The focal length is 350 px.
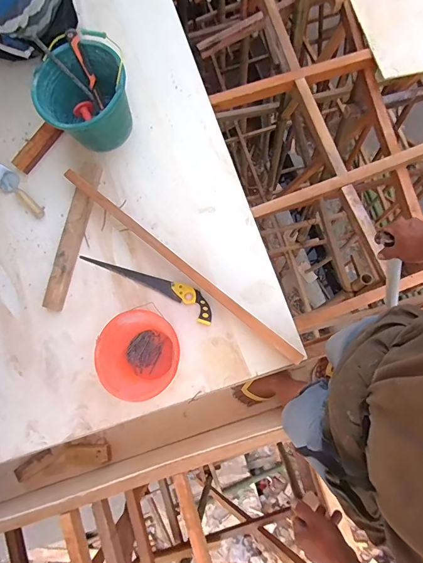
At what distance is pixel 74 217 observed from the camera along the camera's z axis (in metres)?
1.240

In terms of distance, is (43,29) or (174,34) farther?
(174,34)

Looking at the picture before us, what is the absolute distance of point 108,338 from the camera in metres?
1.018

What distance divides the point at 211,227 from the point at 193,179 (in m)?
0.200

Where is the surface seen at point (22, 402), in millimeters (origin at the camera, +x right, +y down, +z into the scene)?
(-618, 397, 1151)

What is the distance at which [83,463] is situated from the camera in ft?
4.394

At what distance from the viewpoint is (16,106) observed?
136.5 cm

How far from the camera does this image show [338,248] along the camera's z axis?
8.589ft

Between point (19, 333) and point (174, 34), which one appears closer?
point (19, 333)

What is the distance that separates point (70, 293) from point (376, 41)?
1.467m

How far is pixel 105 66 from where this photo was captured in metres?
1.168

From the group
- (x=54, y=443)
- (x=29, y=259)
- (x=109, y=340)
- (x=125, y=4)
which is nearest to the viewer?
(x=109, y=340)

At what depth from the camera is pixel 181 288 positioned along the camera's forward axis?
1178mm

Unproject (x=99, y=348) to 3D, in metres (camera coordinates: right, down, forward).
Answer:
(-0.320, 0.193, 1.008)

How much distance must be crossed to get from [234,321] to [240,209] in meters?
0.393

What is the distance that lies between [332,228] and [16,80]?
212.9 centimetres

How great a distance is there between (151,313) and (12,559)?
1.227 metres

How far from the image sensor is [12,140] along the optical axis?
1358 mm

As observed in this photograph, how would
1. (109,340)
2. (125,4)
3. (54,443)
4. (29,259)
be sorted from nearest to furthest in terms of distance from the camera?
(109,340) < (54,443) < (29,259) < (125,4)

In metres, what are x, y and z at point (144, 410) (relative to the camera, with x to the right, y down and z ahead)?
(-0.215, 0.410, 1.121)

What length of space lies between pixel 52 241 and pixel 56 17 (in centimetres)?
77.3

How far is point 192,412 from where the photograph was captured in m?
1.398

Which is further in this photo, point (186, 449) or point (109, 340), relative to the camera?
point (186, 449)
